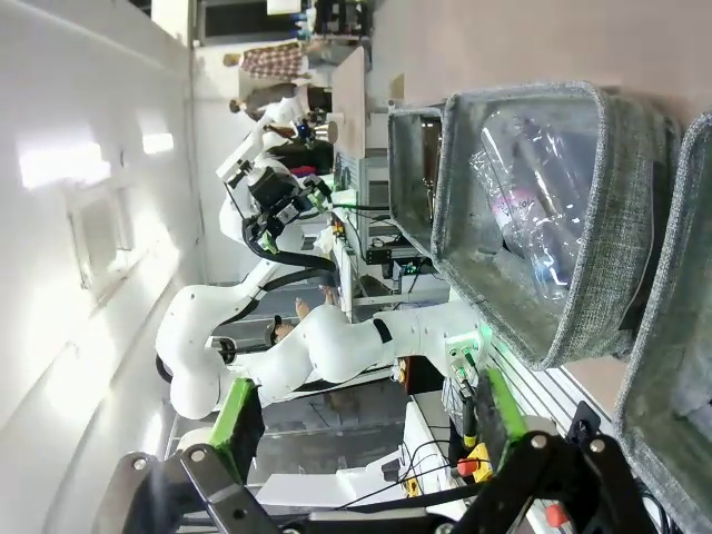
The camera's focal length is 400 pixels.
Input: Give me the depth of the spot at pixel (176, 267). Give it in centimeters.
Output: About 402.2cm.
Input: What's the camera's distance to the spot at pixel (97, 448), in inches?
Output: About 80.7in.
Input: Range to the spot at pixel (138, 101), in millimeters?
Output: About 3148mm.
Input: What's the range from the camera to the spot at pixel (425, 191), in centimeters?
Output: About 78.2cm.
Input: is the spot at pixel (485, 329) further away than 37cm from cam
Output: Yes.
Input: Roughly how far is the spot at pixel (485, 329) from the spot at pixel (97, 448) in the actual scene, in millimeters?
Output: About 2510mm.
